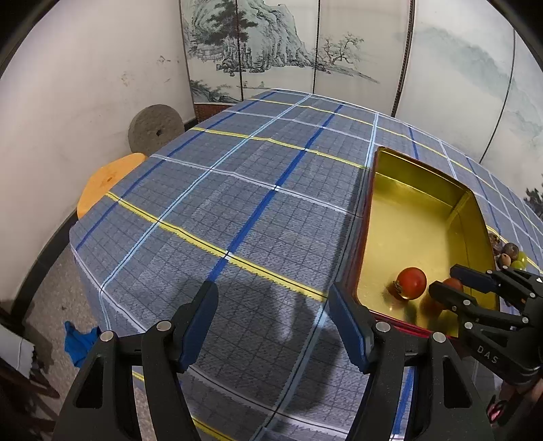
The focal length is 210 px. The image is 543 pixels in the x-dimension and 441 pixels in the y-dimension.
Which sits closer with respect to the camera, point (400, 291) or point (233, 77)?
point (400, 291)

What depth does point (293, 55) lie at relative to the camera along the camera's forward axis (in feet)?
2.773

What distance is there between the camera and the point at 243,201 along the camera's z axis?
0.243m

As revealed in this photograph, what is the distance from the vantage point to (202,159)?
0.303 meters

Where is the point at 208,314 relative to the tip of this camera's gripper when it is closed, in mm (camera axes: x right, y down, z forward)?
(-29, 5, -41)

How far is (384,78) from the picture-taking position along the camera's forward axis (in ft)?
2.044

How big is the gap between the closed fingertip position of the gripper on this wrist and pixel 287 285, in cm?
5.3

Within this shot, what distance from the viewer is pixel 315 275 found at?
185 millimetres

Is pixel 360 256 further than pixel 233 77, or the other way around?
pixel 233 77

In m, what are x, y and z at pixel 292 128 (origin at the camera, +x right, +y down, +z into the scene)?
(0.040, -0.196, 0.368)

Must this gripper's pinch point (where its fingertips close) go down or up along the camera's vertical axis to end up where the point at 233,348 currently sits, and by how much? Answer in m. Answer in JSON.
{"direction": "down", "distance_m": 0.058}

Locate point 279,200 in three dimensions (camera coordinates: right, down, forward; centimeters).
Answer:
(0.9, -3.4, 24.4)

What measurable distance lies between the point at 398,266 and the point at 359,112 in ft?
1.499

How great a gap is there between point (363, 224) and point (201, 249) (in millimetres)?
156

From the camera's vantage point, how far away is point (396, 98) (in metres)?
0.637

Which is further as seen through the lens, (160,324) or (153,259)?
(153,259)

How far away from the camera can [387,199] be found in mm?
247

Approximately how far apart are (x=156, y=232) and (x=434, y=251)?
333 millimetres

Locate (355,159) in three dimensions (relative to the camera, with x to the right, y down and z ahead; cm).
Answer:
(13.6, -11.4, 30.5)

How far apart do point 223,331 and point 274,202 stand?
0.498 ft

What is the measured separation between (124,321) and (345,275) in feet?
0.709

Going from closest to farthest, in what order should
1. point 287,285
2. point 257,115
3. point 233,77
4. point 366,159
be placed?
point 287,285
point 366,159
point 257,115
point 233,77

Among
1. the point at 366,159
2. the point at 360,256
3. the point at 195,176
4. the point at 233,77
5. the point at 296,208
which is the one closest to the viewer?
the point at 360,256

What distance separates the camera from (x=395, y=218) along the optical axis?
0.227 metres

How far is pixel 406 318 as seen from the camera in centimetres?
15.3

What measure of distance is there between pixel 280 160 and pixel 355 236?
0.524 ft

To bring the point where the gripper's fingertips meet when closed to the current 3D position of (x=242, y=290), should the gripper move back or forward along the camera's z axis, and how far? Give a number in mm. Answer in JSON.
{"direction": "forward", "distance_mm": 46}
